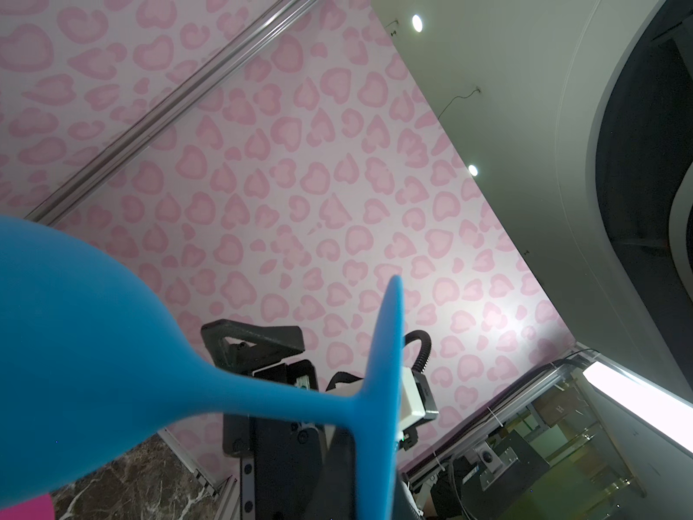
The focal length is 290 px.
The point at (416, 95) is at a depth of 67.6 centimeters.
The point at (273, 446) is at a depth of 20.3 centimeters.
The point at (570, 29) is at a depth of 141.3 centimeters.
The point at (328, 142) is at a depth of 68.6 centimeters.
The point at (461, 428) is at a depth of 76.4 centimeters.
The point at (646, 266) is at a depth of 200.6 centimeters.
